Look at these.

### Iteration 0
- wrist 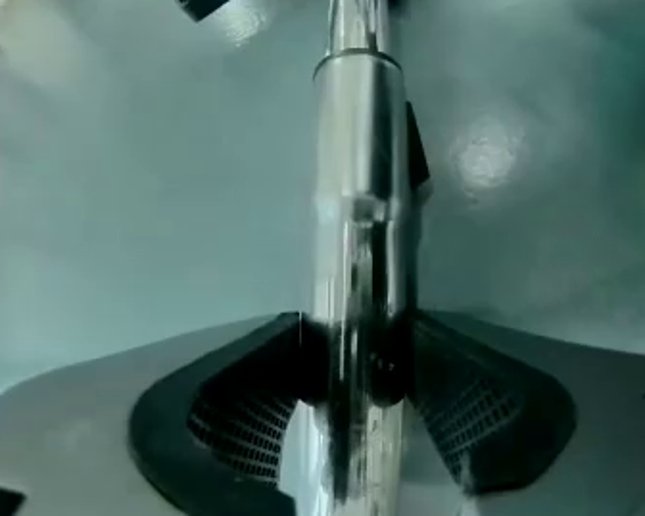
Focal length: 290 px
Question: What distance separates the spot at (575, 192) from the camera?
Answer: 10.8 cm.


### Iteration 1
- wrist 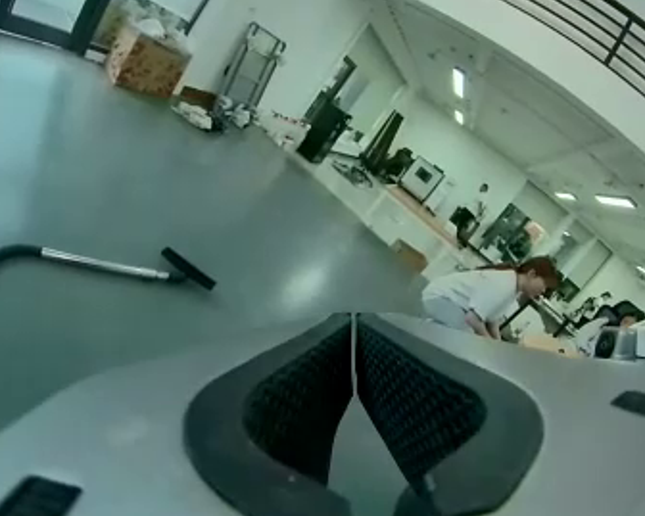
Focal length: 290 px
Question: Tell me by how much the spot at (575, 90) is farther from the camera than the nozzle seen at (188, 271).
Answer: 57.8 cm.

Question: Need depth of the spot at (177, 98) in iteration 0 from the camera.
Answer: 17.3 cm.

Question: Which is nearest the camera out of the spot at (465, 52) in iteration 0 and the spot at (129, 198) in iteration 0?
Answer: The spot at (465, 52) in iteration 0.

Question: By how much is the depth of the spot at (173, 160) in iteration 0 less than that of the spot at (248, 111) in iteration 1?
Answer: 291.4 cm.

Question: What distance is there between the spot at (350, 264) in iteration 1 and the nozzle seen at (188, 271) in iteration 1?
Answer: 129.2 cm.

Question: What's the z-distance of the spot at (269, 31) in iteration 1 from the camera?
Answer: 261.3 cm.

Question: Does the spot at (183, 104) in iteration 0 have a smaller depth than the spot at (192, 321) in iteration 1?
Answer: Yes.

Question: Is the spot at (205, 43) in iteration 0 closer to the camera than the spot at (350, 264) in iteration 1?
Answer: Yes.

